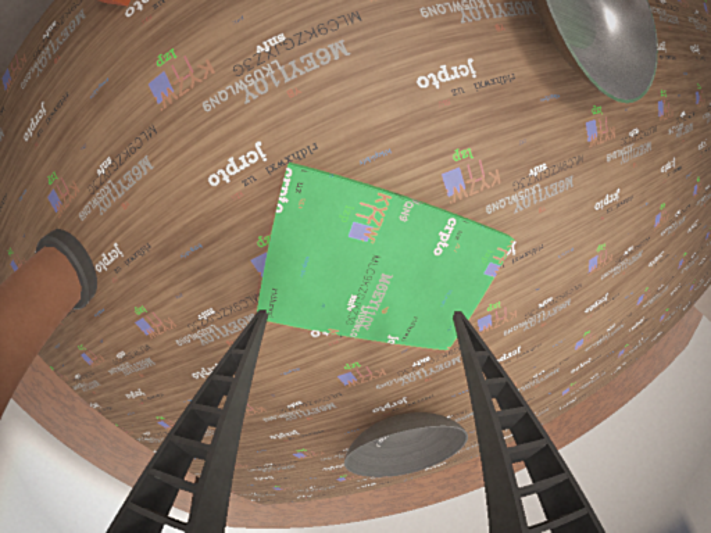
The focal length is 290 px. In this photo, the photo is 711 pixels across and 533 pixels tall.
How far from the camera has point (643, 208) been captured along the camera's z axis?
247 millimetres

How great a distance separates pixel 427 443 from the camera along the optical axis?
410mm

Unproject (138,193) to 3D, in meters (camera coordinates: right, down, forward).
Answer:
(-0.179, -0.060, 0.186)

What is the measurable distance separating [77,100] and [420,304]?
0.364m

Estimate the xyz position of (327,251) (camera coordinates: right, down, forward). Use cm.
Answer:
(-2.2, -1.1, 22.2)

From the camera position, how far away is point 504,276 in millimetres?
269

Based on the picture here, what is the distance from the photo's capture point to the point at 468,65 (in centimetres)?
16.8

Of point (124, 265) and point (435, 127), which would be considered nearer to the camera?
point (435, 127)

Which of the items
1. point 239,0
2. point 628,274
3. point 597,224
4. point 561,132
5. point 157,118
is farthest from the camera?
point 628,274

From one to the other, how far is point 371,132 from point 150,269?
0.740ft

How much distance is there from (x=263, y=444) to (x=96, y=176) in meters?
0.436

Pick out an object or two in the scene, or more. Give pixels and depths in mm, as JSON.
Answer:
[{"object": "book", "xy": [374, 261], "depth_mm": 230}, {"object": "bowl", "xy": [406, 444], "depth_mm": 417}]

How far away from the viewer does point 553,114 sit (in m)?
0.188

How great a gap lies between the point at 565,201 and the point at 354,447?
0.377 metres

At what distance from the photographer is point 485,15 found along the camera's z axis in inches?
5.73

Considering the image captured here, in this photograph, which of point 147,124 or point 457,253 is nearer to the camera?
point 147,124

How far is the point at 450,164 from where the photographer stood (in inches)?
8.14

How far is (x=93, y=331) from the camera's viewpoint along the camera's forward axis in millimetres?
250
